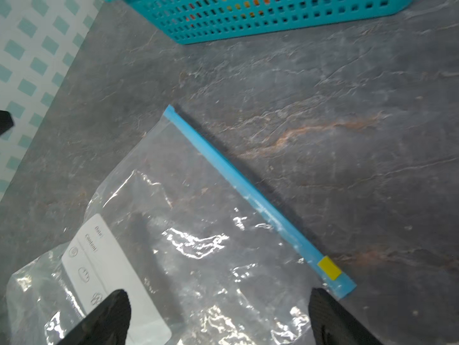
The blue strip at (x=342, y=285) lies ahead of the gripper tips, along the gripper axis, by 1.6in.
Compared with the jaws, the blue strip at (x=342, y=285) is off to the right.
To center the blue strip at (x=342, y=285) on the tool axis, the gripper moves 3.4in to the right and 1.5in down.
